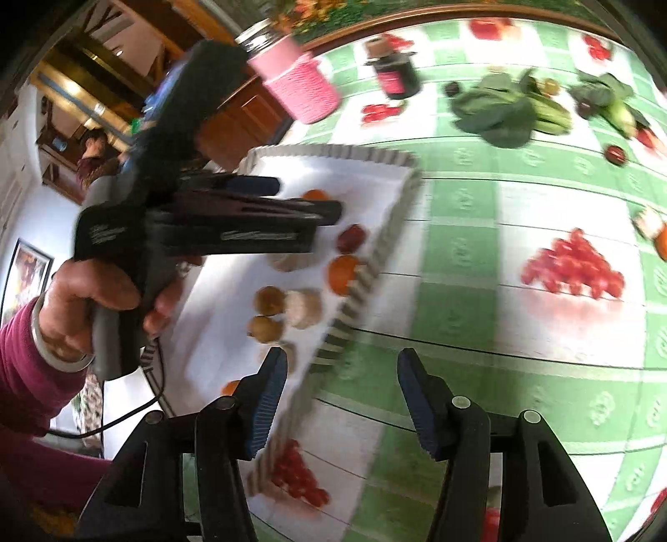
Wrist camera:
Input: Where along the depth axis is the point at (x=305, y=81), counting from the camera? In inches, please.
Output: 10.5 in
Input: How far into the scene is the point at (x=368, y=279), counting from the camera? In inches, please.
Output: 7.1 in
Input: Tell me how far into the scene the point at (x=423, y=230) sits, measured from the camera. In inches, please.
Output: 7.6 in
Input: How far does the point at (x=529, y=243) lie from the point of view of this shot? In inches, please.
Output: 5.8 in
Input: If I'm looking through this camera, how far away is the point at (x=152, y=192)? In inches, please.
Output: 3.2 in
Input: Seen from the camera, which is farther off, the point at (x=266, y=429) or the point at (x=501, y=209)?
Output: The point at (x=501, y=209)
